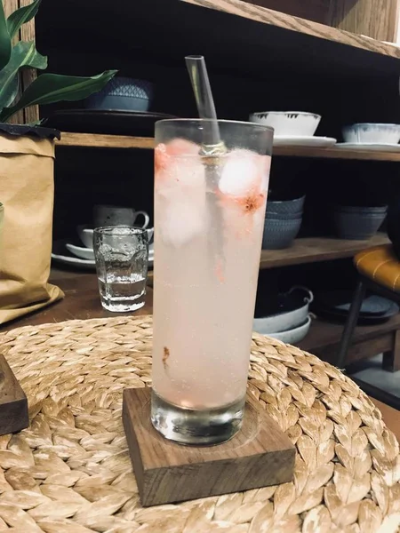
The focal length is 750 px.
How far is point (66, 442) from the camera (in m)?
0.466
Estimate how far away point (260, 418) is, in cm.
46.8
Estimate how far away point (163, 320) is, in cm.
45.0
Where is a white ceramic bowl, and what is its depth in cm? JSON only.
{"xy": [89, 234], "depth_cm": 83.1}
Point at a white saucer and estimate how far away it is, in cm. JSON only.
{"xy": [79, 262], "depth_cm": 80.0}
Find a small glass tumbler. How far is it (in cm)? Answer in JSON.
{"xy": [121, 266], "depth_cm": 67.7}
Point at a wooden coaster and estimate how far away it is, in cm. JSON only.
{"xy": [204, 462], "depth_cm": 43.4}
